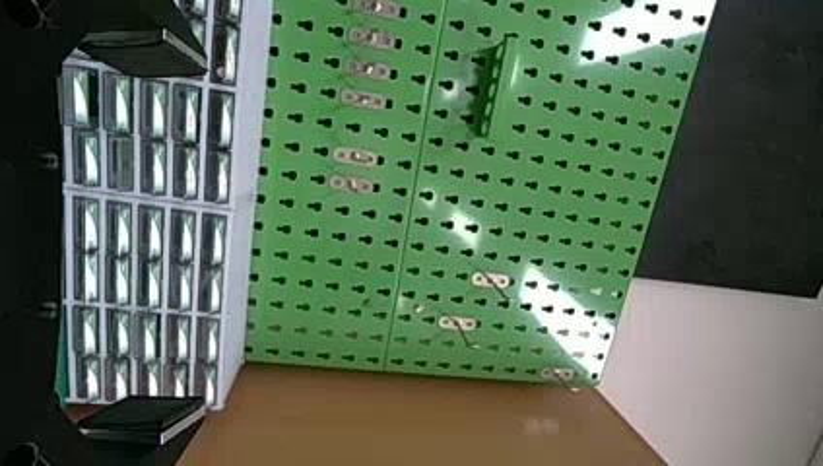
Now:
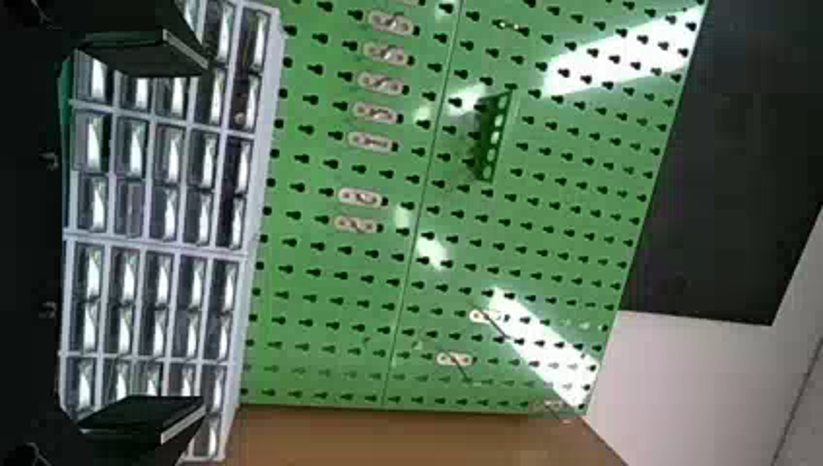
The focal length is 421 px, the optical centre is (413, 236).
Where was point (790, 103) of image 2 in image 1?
out of view
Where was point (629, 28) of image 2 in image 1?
out of view
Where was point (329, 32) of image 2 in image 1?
out of view
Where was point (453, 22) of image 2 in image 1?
out of view
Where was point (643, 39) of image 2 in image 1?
out of view
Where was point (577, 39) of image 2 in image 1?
out of view
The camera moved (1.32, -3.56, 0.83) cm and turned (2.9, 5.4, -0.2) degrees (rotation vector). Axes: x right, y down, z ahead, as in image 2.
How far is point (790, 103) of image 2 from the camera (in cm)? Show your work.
Same point in image 1: out of view, so can't triangulate
Estimated depth: about 111.0 cm
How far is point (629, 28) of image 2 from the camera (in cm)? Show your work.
Same point in image 1: out of view, so can't triangulate
Estimated depth: about 83.1 cm
